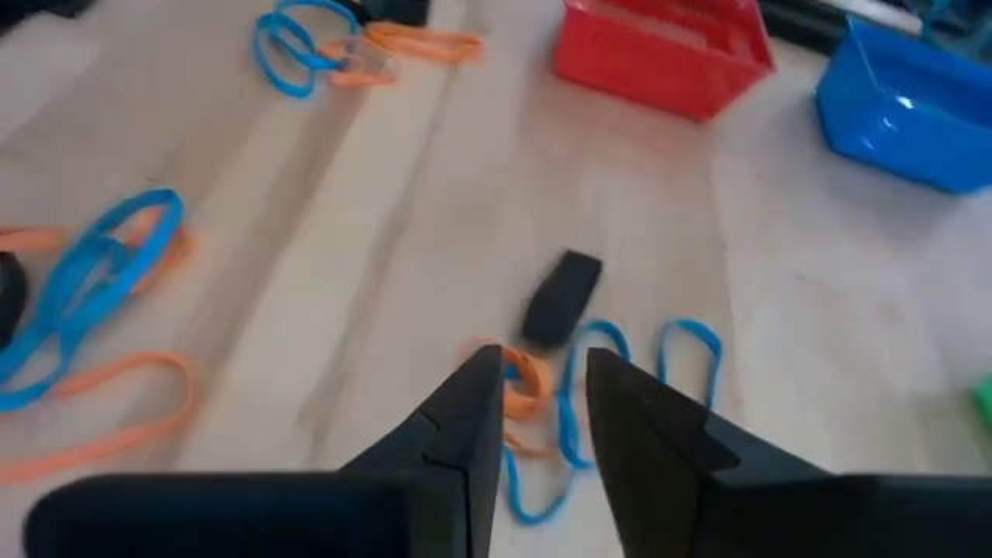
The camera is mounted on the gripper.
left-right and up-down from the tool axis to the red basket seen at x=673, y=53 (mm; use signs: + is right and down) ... (105, -80)
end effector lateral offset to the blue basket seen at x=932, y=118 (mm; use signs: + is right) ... 301
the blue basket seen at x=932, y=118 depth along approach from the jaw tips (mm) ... 283
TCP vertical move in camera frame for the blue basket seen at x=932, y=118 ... up
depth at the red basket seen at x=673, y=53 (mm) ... 333
